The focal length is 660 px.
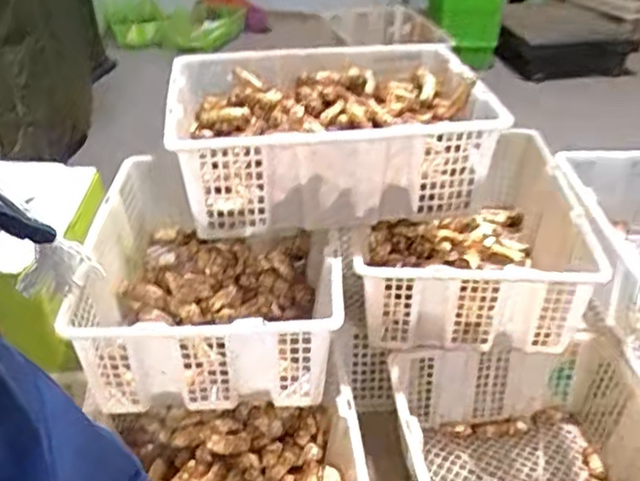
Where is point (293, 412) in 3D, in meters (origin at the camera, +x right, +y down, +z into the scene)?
(-0.041, 0.269, 1.030)

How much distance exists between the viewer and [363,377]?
109.1 centimetres

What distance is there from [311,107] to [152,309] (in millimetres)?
394

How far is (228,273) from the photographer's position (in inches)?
43.35

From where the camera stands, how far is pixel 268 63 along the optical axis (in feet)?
3.779

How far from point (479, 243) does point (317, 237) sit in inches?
12.06

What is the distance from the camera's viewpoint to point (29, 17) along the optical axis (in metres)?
1.511

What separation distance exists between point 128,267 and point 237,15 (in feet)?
5.266

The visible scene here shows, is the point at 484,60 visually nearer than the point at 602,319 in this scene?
No

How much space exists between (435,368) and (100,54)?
5.770 ft

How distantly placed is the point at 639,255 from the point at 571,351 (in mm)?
251

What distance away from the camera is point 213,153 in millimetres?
871

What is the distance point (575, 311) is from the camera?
0.935 m

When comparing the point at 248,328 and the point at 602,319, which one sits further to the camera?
the point at 602,319

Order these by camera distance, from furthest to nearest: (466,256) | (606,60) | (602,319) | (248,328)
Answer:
(606,60)
(466,256)
(602,319)
(248,328)

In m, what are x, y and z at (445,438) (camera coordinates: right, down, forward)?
(0.197, 0.310, 1.032)

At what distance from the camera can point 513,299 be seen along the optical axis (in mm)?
921

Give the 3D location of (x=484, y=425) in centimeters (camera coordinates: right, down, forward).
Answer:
(26.2, 29.4, 104.8)

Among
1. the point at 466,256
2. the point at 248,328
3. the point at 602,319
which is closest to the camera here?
the point at 248,328

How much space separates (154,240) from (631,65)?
5.943ft

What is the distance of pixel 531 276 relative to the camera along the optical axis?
2.900ft

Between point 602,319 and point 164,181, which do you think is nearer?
point 602,319

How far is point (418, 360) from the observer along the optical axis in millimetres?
1014
